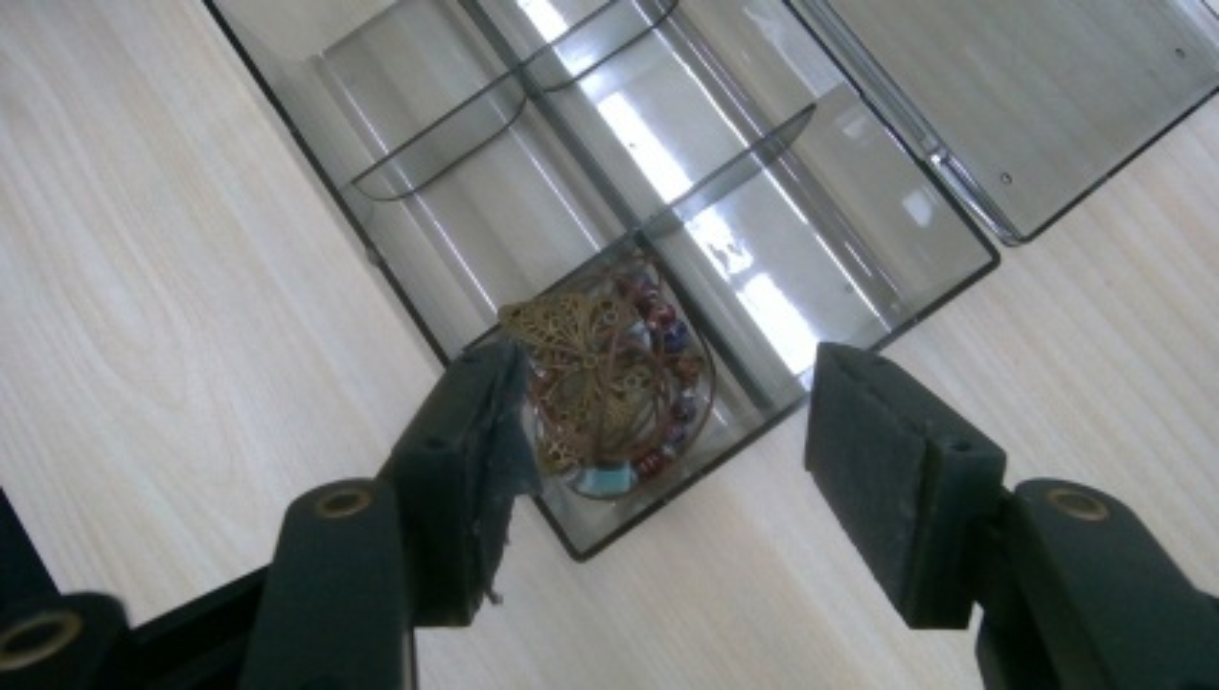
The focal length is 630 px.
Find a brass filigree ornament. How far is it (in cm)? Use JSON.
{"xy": [625, 375], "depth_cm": 15.6}
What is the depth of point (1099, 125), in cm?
19.3
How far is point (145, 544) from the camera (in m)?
0.194
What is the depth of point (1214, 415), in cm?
18.3
